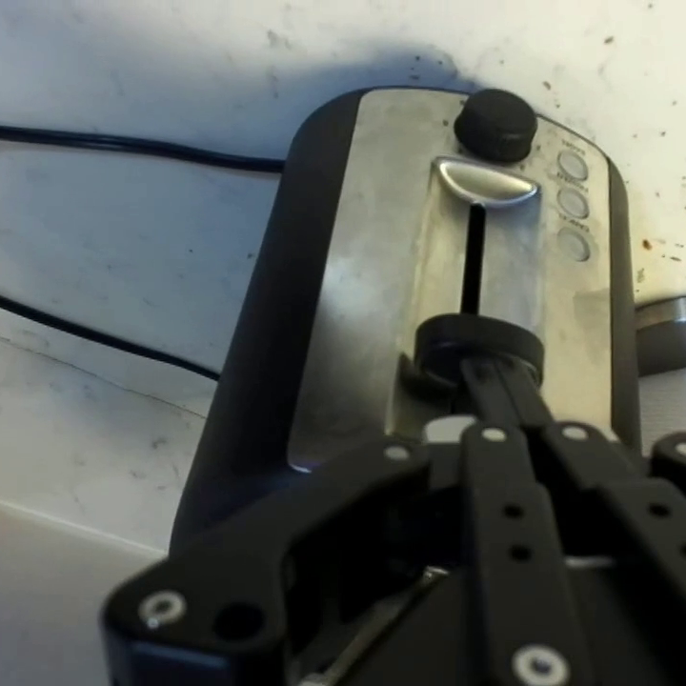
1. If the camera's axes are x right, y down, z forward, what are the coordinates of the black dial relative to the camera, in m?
0.041, -0.073, 0.234
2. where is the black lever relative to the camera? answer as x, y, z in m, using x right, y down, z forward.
0.027, 0.001, 0.176
